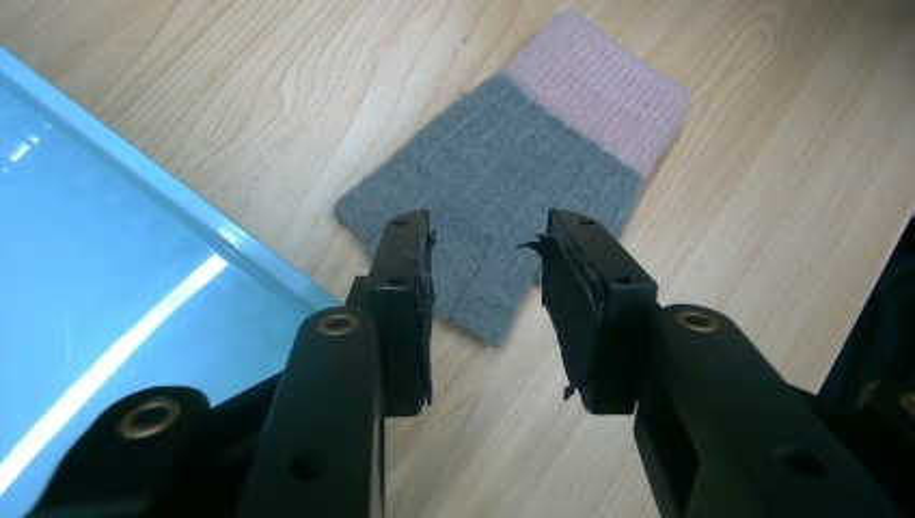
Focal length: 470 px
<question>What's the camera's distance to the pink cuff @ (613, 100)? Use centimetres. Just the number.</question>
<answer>22.0</answer>
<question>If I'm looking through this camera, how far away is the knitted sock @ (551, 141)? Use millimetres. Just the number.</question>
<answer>215</answer>
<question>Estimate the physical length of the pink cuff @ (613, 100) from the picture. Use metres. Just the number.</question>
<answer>0.081</answer>
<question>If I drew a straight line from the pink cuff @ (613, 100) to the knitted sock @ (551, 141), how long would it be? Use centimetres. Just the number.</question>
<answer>3.7</answer>
